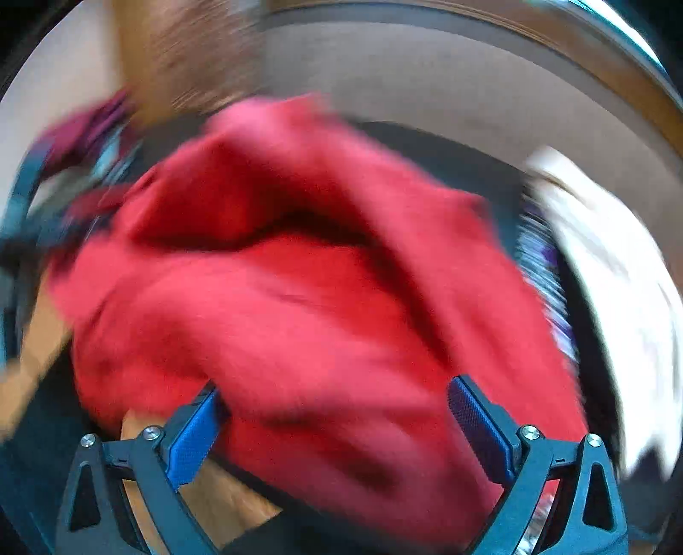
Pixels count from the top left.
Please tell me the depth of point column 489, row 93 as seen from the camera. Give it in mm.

387

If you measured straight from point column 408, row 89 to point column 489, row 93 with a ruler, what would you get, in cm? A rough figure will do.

20

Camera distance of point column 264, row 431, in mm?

108

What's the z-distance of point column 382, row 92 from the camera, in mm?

517

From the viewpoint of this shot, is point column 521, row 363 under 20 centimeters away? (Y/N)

Y

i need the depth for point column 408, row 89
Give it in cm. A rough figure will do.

48

